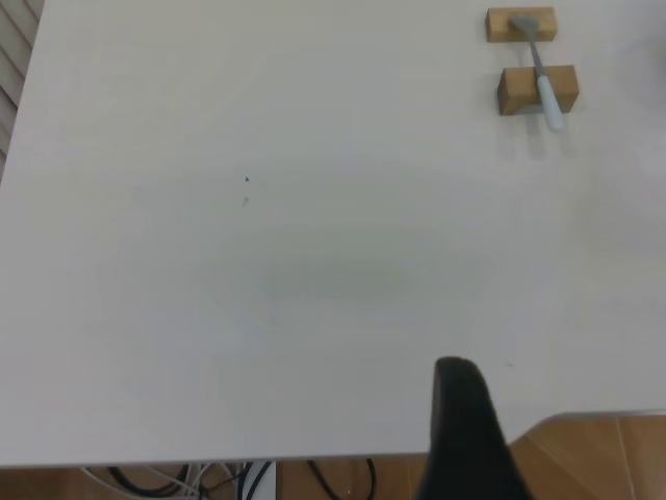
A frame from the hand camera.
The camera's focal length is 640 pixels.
Where in the image do you see the spoon, and how far from the camera (in mm)? If something is missing from the image, reply "None". x=543, y=83, 520 mm
Distance of point x=210, y=343 from the lens? Answer in a sentence. Relative to the camera, point x=210, y=343 sits at a depth of 485 mm.
How far into the scene is point x=560, y=404, counting from the camera? Answer in a sentence. Point x=560, y=404 lies at roughly 451 mm from the camera.
Estimate the distance between the camera and the wooden floor seen at x=593, y=458. Answer in a sentence. If something is missing from the image, reply "None". Looking through the camera, the wooden floor seen at x=593, y=458 is about 1209 mm away.
